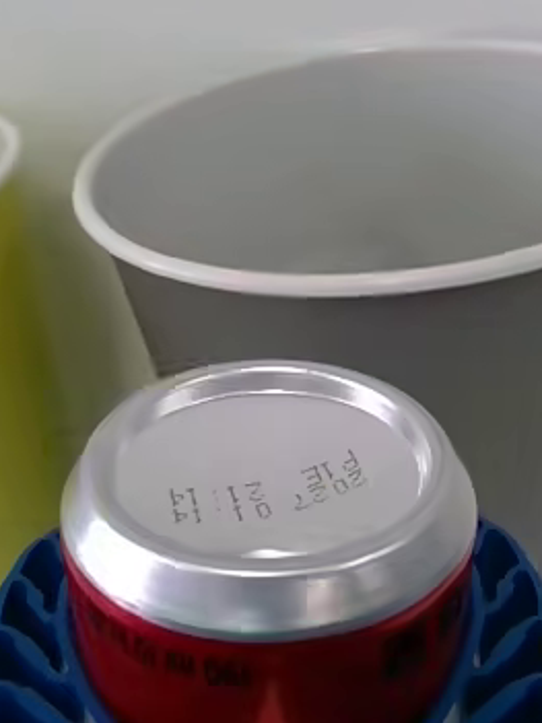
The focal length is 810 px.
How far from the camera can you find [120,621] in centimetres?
10.2

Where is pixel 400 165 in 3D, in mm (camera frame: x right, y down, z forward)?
(59, -88, 357)

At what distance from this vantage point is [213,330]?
0.215 metres

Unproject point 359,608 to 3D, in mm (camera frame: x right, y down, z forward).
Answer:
(10, 28, 98)

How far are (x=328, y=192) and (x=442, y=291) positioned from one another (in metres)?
0.186

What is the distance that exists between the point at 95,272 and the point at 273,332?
0.232 meters

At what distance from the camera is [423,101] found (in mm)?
340

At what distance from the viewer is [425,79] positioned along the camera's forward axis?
33.6 cm

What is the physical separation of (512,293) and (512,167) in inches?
6.33

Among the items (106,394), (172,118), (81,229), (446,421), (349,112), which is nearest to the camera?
(446,421)

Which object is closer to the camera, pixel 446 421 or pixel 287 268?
pixel 446 421

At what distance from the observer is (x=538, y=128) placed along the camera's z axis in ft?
1.041

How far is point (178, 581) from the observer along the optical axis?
0.098 meters

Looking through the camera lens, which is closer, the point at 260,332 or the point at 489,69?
the point at 260,332

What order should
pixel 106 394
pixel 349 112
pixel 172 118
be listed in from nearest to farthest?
pixel 172 118 < pixel 349 112 < pixel 106 394

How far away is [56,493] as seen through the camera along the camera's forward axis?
0.366m

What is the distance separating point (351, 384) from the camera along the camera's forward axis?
0.429 feet

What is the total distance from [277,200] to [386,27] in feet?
0.293

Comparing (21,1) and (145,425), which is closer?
(145,425)

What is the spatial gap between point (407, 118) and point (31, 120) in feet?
0.566

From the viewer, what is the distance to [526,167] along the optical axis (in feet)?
1.081

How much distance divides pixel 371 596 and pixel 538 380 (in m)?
0.138

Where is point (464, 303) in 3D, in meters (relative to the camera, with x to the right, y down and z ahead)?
(0.046, -0.014, 0.193)
